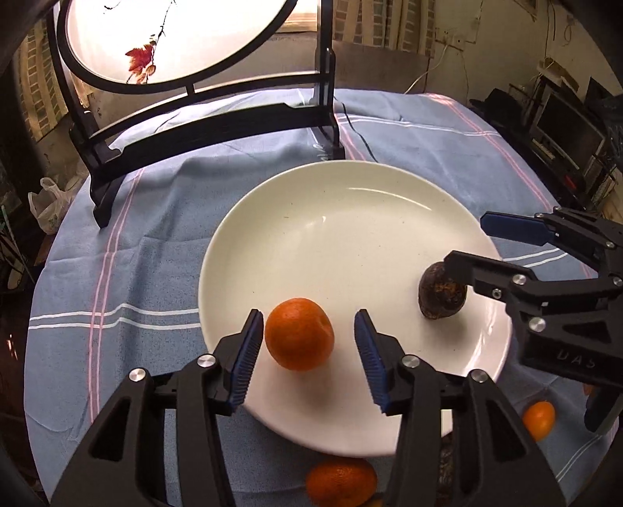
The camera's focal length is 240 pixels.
What's the depth to the white plate at x=350, y=218 in centimetres? Number only.
=> 22.6
From where the camera stands, is the round painted screen at x=218, y=117 or the orange at x=300, y=339 closer?
=> orange
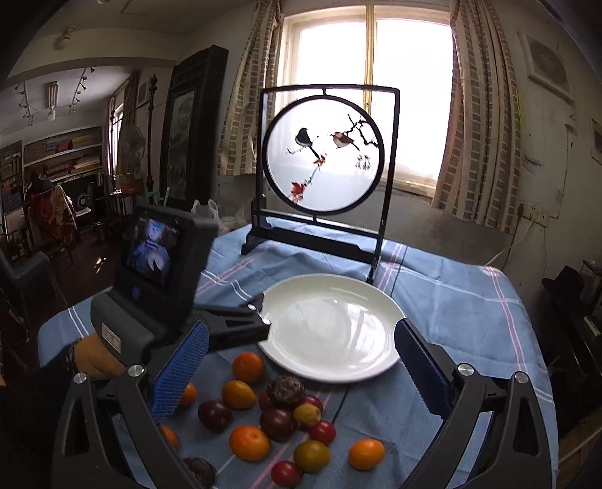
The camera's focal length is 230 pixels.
What's the depth to the surface at x=425, y=378 in centimetres? Number only.
=> 7.6
From where the camera stands, is the plate at x=332, y=328 or the blue striped cloth at x=451, y=301 closer?
=> plate
